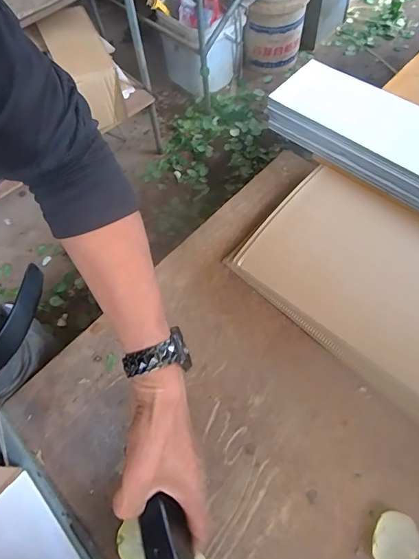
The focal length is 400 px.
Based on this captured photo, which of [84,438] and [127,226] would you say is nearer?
[127,226]

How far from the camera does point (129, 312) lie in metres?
0.348

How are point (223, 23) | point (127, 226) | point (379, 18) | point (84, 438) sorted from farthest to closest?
point (379, 18) → point (223, 23) → point (84, 438) → point (127, 226)

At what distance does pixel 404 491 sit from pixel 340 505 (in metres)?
0.066

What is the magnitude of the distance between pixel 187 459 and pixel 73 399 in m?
0.203

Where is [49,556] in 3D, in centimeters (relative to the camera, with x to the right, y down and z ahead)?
(-15.6, 25.9, 41.8)

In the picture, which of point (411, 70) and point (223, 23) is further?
point (223, 23)

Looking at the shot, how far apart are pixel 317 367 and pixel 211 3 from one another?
1448 mm

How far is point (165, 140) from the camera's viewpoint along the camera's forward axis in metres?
1.540

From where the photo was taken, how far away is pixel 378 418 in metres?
0.469

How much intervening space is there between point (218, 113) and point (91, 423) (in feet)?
4.737

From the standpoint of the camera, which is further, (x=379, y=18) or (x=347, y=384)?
(x=379, y=18)

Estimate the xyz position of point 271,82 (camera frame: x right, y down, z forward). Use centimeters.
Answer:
(27.8, -91.1, 170.3)

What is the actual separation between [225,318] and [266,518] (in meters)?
0.212

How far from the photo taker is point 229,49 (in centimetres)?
154.9

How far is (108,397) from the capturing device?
496mm

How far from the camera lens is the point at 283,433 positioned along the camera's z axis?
480 mm

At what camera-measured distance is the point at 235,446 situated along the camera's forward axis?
1.561 feet

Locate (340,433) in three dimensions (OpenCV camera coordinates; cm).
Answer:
(14.1, 16.2, 47.3)

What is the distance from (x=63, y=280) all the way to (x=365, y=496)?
1129 mm

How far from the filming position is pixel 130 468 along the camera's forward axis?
334 mm

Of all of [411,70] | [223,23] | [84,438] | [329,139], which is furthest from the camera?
[223,23]

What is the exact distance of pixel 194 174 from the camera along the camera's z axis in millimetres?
1496
